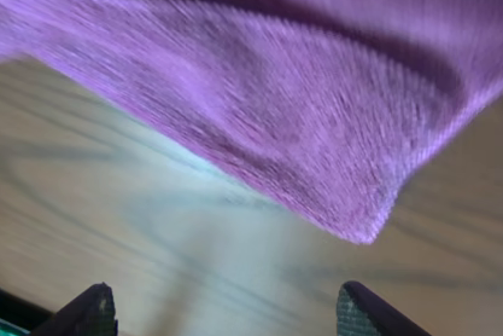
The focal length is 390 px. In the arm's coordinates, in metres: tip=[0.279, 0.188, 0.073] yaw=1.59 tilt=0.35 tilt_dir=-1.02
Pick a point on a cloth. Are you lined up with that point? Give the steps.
Cloth: at (311, 63)
Spot straight below the gripper: (280, 148)
Offset right in the image ≈ 0.008 m
Offset up in the image ≈ 0.038 m
Image right, in the arm's axes = (cos(yaw), sin(yaw)) = (cos(1.59), sin(1.59)) = (-0.019, 1.000)
Image up, in the arm's axes = (-sin(yaw), cos(yaw)) = (-1.000, -0.019)
Move = offset right * image right + offset up * image up = 0.008 * (-0.019, 1.000) + 0.038 * (-1.000, -0.019) = (-0.038, 0.007) m
New position = tip + move = (0.279, 0.188) + (-0.038, 0.007) = (0.241, 0.195) m
Distance to move = sqrt((-0.038)^2 + 0.007^2) = 0.039 m
Lined up (within 0.02 m)? 0.039 >= 0.02, so no
